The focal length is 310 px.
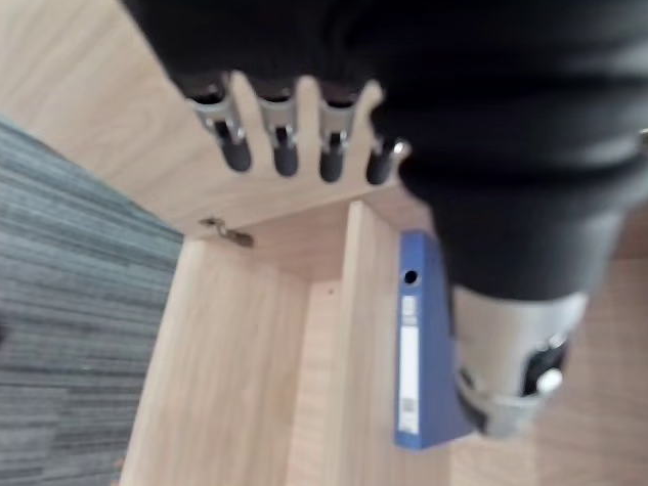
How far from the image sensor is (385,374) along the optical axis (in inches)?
15.68

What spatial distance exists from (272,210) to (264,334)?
37.2 centimetres

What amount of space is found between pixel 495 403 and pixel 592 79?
0.088 m

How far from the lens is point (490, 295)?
6.1 centimetres

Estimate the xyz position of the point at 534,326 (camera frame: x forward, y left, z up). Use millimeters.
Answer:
(61, -42, -17)

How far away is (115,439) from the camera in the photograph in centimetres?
52.7

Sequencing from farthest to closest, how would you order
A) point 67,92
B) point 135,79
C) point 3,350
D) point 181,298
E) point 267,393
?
point 267,393 > point 181,298 > point 3,350 > point 67,92 > point 135,79

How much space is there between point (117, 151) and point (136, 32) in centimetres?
21.5

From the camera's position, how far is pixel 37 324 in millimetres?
474

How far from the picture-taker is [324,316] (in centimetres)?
78.7

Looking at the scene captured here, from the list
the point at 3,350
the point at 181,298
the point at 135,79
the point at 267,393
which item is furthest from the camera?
the point at 267,393

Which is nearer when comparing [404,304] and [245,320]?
[404,304]

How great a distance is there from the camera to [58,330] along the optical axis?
493 mm

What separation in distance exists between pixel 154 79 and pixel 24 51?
142 mm

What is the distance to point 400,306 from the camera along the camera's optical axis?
1.459 feet

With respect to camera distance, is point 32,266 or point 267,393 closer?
point 32,266

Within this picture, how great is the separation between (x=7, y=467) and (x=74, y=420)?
90 millimetres

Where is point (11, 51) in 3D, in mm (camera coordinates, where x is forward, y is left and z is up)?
(314, 312, 191)

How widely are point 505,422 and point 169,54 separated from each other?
132mm

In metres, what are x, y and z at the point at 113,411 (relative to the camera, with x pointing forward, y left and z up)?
(0.531, 0.358, -0.287)

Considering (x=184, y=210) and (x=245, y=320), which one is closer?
(x=184, y=210)

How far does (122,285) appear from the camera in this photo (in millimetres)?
570

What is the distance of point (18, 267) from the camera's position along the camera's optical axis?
467 mm
